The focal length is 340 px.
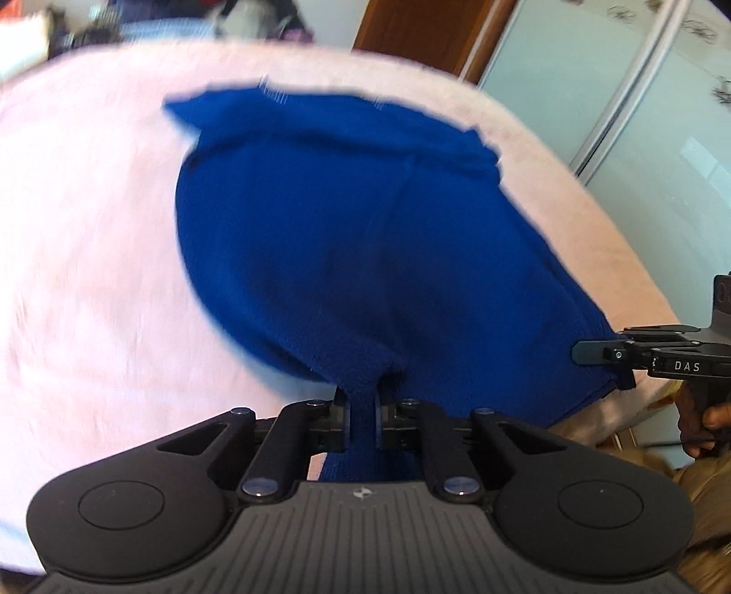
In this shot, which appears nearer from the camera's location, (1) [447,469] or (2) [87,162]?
(1) [447,469]

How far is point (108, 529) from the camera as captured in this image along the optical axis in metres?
0.038

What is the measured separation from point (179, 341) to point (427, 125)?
0.458m

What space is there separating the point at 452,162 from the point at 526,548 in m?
0.439

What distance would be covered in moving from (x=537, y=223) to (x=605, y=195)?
705 millimetres

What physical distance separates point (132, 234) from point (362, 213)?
0.191 m

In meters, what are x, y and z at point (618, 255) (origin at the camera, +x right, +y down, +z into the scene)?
(0.439, -0.078, 0.461)

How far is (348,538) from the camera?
4.6 centimetres

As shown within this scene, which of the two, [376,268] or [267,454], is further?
[376,268]

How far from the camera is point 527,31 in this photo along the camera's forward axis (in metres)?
0.987

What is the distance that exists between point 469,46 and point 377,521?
9.873ft

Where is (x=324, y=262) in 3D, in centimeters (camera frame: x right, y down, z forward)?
(-2.6, -2.7, 24.2)

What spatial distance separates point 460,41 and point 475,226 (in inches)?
105.03

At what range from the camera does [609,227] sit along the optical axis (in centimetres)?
52.9

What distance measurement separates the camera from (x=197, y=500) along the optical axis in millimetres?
51

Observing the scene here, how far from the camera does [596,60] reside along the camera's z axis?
72.6 cm

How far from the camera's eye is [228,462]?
0.070m

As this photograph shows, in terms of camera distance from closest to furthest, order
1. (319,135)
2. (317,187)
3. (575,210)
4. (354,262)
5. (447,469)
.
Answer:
(447,469) → (354,262) → (317,187) → (319,135) → (575,210)

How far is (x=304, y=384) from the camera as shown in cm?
18.1

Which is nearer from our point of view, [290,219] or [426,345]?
[426,345]

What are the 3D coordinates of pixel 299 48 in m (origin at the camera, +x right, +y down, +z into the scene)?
(-0.147, -0.607, 0.649)

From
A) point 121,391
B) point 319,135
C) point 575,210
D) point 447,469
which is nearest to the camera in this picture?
point 447,469

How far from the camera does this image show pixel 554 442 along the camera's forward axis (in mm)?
72
